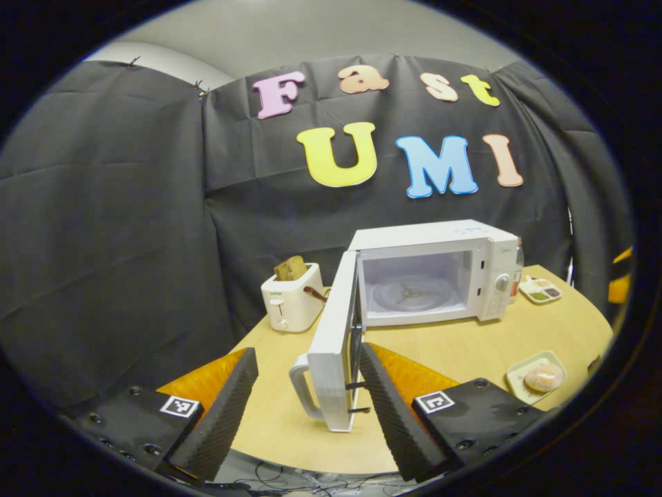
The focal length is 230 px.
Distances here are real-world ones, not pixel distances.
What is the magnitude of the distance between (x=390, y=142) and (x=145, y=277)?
47.33 inches

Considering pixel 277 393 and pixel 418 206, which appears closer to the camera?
pixel 277 393

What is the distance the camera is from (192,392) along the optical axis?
0.069m

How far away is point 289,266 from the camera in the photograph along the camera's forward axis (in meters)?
0.664

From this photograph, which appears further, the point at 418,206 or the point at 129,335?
the point at 418,206

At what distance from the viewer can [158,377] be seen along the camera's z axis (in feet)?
1.774

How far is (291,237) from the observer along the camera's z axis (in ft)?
3.119

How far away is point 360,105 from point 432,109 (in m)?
0.370

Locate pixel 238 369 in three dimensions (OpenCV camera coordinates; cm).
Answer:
(-5.1, 8.0, 10.2)

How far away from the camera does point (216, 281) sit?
3.058ft

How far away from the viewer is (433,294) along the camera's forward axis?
0.625 meters

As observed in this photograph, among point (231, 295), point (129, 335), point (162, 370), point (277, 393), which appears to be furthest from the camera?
point (231, 295)

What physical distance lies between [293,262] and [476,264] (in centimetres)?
53.3

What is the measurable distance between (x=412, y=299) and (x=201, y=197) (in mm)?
998

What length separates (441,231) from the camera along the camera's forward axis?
585mm

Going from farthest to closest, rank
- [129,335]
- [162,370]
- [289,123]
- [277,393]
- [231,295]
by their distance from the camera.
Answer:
[231,295]
[289,123]
[162,370]
[129,335]
[277,393]

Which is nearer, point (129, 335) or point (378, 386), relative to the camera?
point (378, 386)

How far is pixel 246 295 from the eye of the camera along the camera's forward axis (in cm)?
104.8

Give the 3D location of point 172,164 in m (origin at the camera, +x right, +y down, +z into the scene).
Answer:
(-0.682, -0.431, 0.717)

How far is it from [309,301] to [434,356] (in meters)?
0.399

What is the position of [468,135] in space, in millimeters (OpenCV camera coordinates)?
(708, -627, 797)

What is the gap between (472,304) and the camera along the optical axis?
0.495 meters

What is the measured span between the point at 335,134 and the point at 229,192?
1.902 feet
